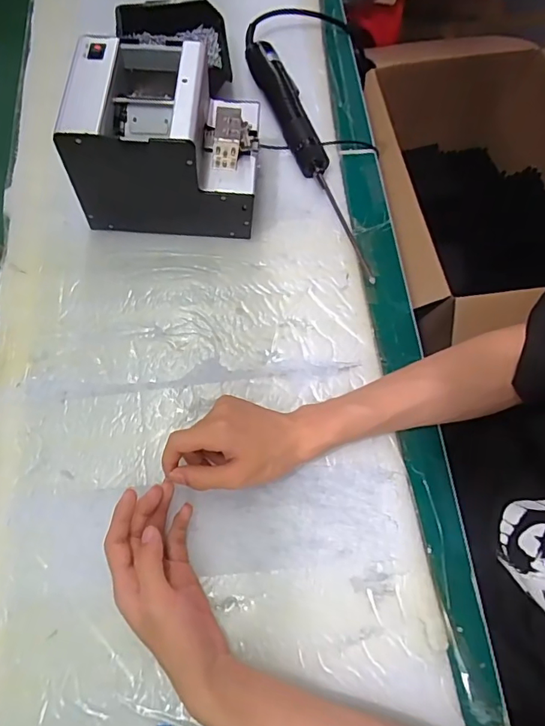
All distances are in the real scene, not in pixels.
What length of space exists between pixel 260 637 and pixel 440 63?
1.212 m

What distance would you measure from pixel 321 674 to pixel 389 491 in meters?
0.156

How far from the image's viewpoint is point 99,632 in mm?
391

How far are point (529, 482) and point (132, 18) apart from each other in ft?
2.202

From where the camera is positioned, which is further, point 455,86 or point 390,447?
point 455,86

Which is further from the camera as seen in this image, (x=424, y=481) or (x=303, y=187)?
(x=303, y=187)

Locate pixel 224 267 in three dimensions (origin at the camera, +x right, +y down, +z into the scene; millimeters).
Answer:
(-56, -107, 519)

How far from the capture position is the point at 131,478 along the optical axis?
0.434 metres

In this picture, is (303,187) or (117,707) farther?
(303,187)

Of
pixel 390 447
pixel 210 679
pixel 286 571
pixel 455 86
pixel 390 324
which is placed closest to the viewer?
pixel 210 679

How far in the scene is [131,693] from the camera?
1.238ft

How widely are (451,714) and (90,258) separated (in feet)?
1.699

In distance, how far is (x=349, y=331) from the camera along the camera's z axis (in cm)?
50.6

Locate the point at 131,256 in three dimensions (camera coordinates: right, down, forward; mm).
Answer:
(-158, -119, 511)

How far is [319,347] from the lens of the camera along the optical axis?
1.630ft

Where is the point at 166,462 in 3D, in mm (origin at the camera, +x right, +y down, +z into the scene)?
(-93, 82, 406)

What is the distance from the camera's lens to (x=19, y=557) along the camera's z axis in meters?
0.401

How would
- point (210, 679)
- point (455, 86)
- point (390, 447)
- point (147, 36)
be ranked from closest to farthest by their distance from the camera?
point (210, 679)
point (390, 447)
point (147, 36)
point (455, 86)

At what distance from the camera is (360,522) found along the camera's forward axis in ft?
1.449

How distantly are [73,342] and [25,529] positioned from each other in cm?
17.9

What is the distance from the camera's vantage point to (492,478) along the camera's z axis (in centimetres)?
44.3

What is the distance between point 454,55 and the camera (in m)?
1.111

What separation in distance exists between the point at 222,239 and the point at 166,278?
0.077 meters
